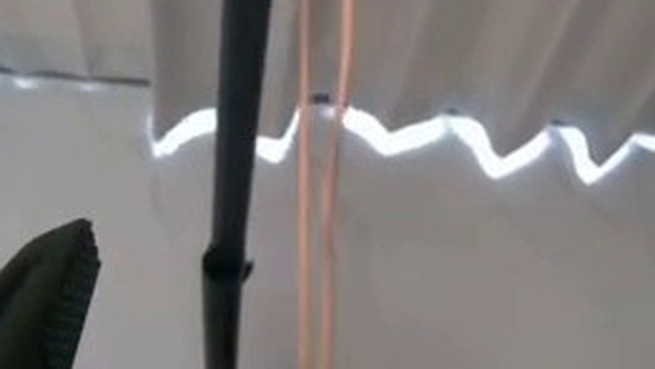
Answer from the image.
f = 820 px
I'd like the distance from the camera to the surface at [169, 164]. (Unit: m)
about 1.37 m
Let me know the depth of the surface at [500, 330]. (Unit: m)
about 1.30 m
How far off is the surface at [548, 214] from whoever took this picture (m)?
about 1.43 m
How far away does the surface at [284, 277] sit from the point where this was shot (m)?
about 1.30 m
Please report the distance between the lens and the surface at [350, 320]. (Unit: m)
about 1.28 m
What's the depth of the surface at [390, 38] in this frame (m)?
about 1.29 m
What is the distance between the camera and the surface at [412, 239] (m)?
about 1.37 m
